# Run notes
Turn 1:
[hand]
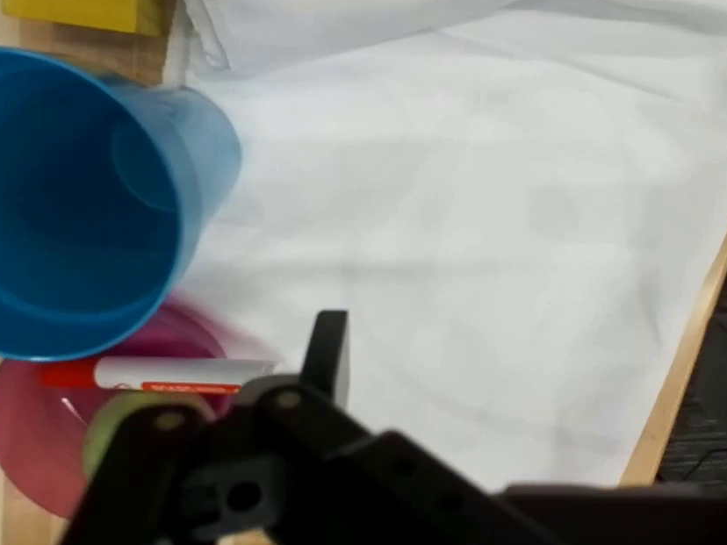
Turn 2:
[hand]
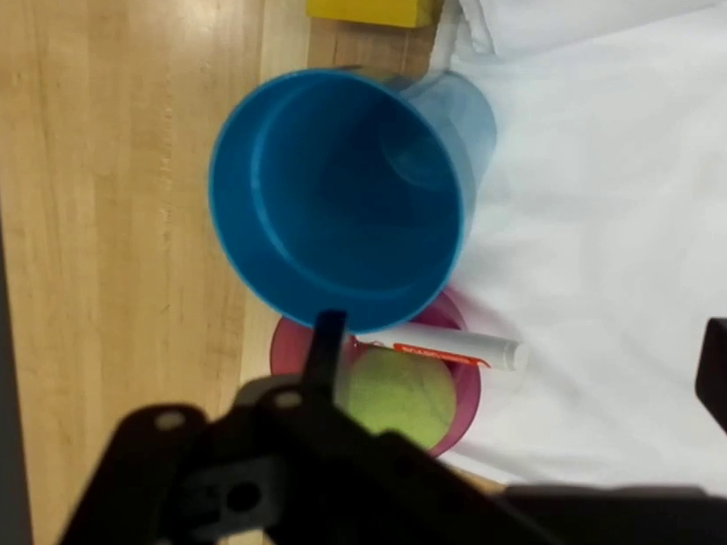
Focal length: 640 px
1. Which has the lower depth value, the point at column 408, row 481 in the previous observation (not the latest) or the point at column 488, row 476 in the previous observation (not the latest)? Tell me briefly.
The point at column 408, row 481 in the previous observation (not the latest) sits closer.
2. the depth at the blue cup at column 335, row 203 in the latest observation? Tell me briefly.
Maybe 296mm.
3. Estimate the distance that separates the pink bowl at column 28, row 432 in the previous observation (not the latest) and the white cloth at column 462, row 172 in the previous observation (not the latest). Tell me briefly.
roughly 264mm
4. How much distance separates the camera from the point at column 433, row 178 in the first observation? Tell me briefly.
That's 340mm.
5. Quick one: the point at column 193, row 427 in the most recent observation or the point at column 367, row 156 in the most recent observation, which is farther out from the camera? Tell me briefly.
It would be the point at column 367, row 156 in the most recent observation.
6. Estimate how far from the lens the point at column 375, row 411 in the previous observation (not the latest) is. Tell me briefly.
I'd say 378mm.
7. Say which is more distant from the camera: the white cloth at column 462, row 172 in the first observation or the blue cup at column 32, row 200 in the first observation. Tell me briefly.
The white cloth is the farther one.
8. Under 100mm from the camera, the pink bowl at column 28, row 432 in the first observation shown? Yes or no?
no
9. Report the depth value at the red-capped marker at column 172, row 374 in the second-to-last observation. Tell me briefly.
That's 316mm.
